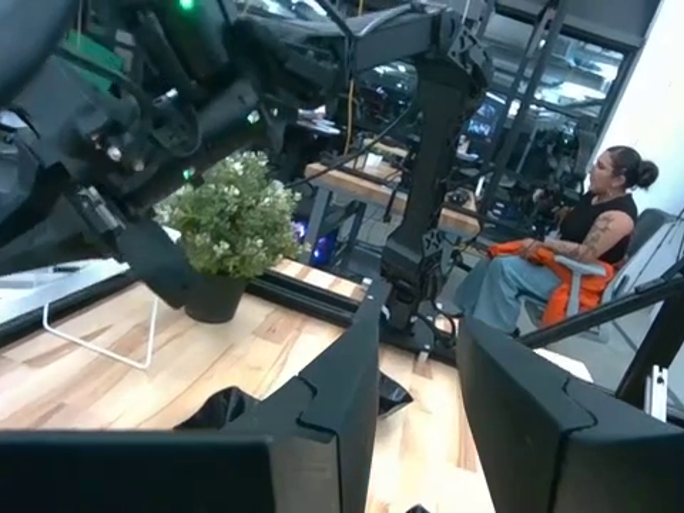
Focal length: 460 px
Let me know the depth of point (574, 237). Report lengths in millimetres. A rough figure will do. -> 1926
Taking depth into account, what's the distance between point (14, 327) and point (74, 371)? Report lengths in millimetres. A rough figure will do. -> 81
Given point (2, 382) and point (234, 248), return the one closer to the camera. -> point (2, 382)
Depth reading at point (14, 327)? Report lengths in millimetres. A rough figure will do. -> 480
Measure how far point (673, 413) and point (234, 248) are from each other. Report lengths in millimetres. A rough figure will do. -> 657
Point (74, 371) or point (673, 413), farther from camera? -> point (673, 413)
